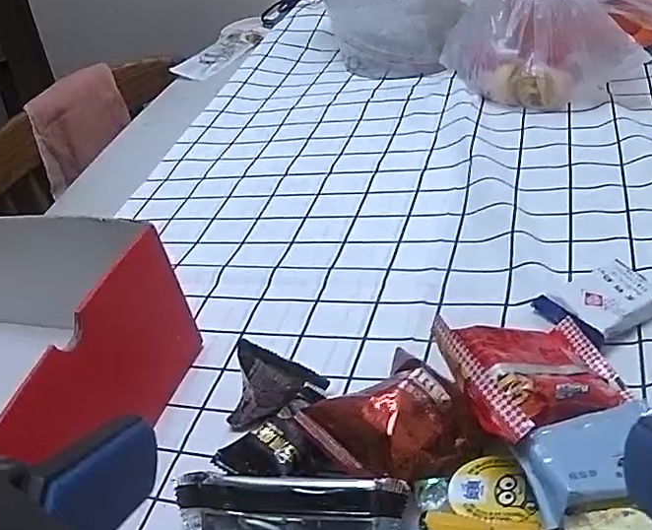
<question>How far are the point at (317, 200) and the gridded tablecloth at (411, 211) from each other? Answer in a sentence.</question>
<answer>The gridded tablecloth at (411, 211) lies at a distance from the point at (317, 200) of about 3.7 inches.</answer>
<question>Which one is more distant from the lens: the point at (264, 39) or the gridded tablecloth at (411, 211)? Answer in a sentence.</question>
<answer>Of the point at (264, 39) and the gridded tablecloth at (411, 211), the one with the larger depth is the point at (264, 39).</answer>
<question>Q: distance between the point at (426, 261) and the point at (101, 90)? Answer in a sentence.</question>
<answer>The straight-line distance between the point at (426, 261) and the point at (101, 90) is 27.3 inches.</answer>
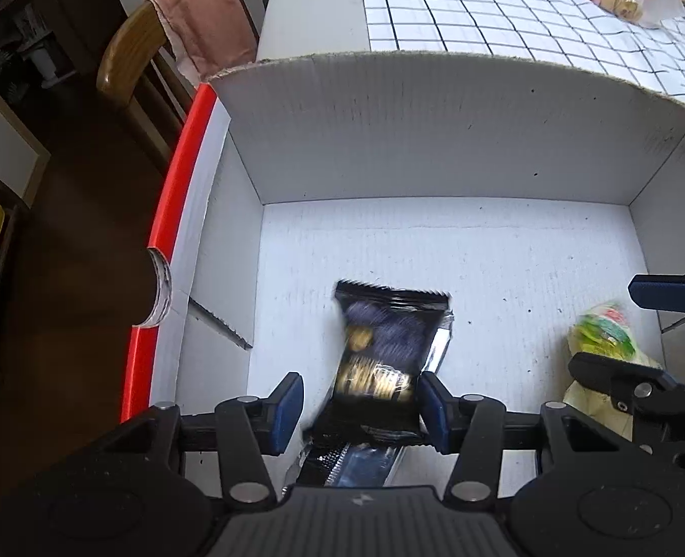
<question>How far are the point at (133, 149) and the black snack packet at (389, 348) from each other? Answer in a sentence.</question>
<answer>The black snack packet at (389, 348) lies at a distance from the point at (133, 149) of about 62.2 inches.</answer>
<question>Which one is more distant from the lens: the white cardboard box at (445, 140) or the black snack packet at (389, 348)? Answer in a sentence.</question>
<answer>Of the white cardboard box at (445, 140) and the black snack packet at (389, 348), the one with the larger depth is the white cardboard box.</answer>
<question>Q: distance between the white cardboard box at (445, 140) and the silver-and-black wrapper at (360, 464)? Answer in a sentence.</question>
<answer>The straight-line distance between the white cardboard box at (445, 140) and the silver-and-black wrapper at (360, 464) is 6.7 inches.</answer>
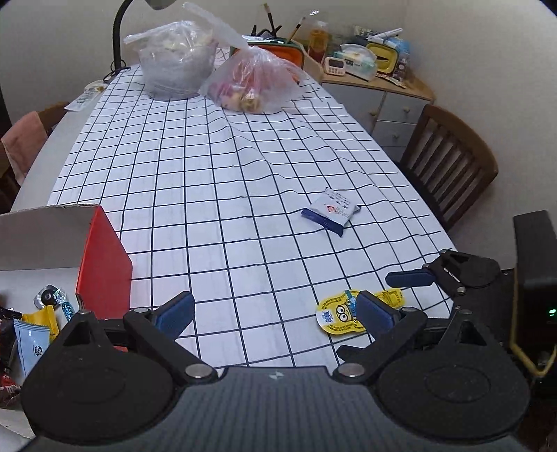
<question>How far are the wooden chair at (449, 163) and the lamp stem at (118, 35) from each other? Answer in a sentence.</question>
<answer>The lamp stem at (118, 35) lies at a distance from the wooden chair at (449, 163) of about 51.3 inches.</answer>
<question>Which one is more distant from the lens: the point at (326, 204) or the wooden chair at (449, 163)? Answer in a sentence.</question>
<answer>Of the point at (326, 204) and the wooden chair at (449, 163), the one with the larger depth is the wooden chair at (449, 163).</answer>
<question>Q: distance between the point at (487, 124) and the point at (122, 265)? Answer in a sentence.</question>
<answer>The straight-line distance between the point at (487, 124) and the point at (122, 265) is 44.4 inches.</answer>
